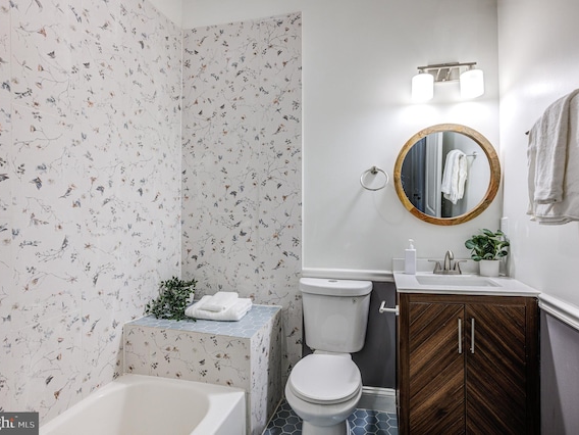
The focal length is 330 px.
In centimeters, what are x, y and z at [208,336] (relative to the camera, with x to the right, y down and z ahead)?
(-44, 65, 179)

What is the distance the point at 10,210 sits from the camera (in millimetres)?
1333

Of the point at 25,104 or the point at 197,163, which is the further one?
the point at 197,163

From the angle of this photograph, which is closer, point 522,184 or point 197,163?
point 522,184

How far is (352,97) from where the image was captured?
2191 mm

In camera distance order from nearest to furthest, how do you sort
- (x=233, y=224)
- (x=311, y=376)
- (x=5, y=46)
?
1. (x=5, y=46)
2. (x=311, y=376)
3. (x=233, y=224)

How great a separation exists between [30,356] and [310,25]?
242 cm

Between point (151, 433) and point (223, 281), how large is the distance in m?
0.97

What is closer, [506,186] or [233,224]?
[506,186]

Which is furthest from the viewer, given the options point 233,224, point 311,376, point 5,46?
point 233,224

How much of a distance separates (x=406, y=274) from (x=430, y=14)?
1.65m

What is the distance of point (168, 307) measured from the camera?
214 cm

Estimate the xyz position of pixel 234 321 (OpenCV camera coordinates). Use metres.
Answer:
(-0.33, 0.62, 1.98)

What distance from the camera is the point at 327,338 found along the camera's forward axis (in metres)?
2.01

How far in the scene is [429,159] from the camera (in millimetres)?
2084

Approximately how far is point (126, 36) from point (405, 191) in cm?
192

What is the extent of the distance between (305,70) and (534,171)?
1.53m

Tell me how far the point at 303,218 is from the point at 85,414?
1582 millimetres

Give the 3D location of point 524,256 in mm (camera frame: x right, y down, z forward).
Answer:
(1241, 207, 1713)

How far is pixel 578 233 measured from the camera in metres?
1.23

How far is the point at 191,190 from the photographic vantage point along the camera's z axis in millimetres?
2435

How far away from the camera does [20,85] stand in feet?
4.48

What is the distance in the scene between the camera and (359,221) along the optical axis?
2.18 meters
